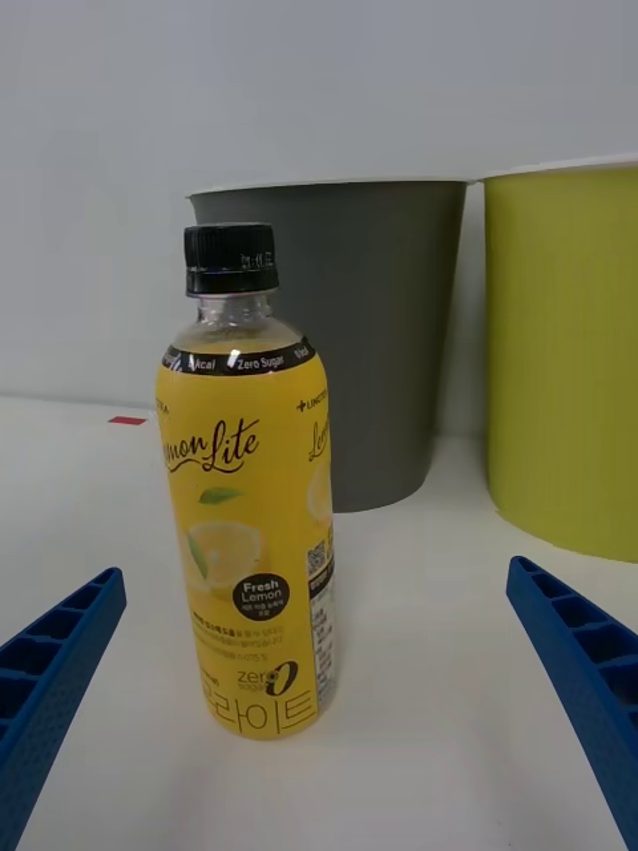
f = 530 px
How much is the distance from the bottle seen at x=245, y=427 to the gray bin seen at x=375, y=285 (mm)?

187 millimetres.

How wide is the bottle where the fingers would close on it (mm)?

57 millimetres.

Which has the larger depth value, the gray bin or the bottle?

The gray bin.

